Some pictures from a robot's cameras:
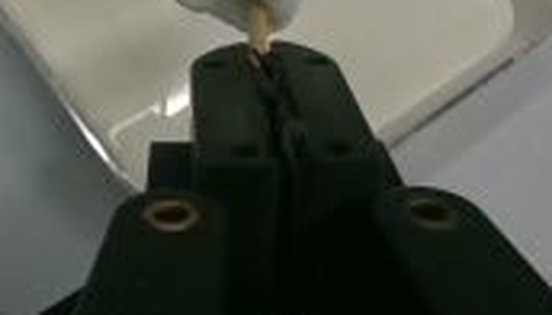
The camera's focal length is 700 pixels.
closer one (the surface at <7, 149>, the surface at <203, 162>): The surface at <203, 162>.
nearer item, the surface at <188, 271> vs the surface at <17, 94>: The surface at <188, 271>.
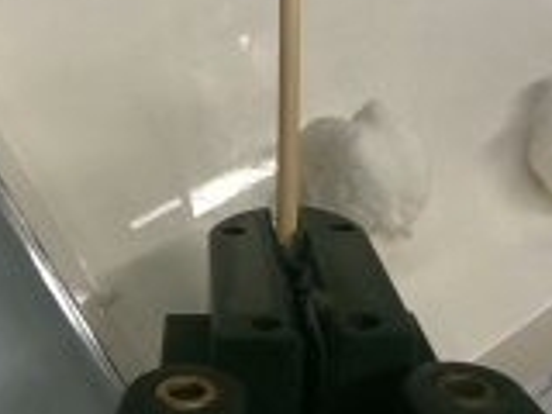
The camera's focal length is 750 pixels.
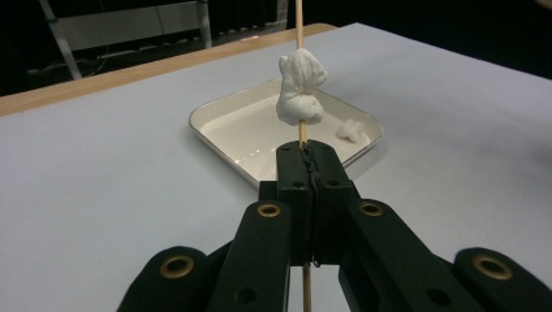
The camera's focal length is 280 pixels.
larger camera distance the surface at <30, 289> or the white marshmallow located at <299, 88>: The surface at <30, 289>.
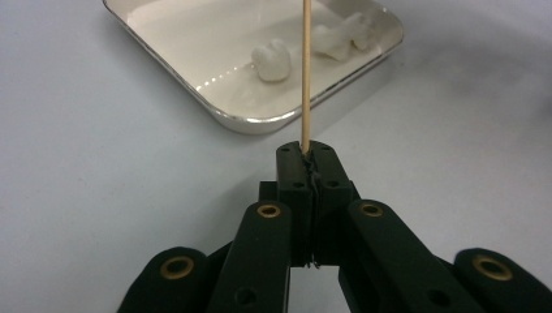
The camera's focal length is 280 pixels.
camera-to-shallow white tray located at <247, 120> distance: 5.1 inches.
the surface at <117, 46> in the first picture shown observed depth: 7.0 inches.
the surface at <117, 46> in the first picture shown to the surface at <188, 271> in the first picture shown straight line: 4.9 inches.
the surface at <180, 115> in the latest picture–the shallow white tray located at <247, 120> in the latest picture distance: 1.7 inches.
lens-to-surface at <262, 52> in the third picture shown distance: 18.2 inches.
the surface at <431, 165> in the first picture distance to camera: 7.4 inches.
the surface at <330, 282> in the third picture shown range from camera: 6.9 inches.
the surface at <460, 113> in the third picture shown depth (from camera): 13.3 inches.
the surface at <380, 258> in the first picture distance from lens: 2.9 inches.
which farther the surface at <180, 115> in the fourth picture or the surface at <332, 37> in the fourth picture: The surface at <332, 37> in the fourth picture.
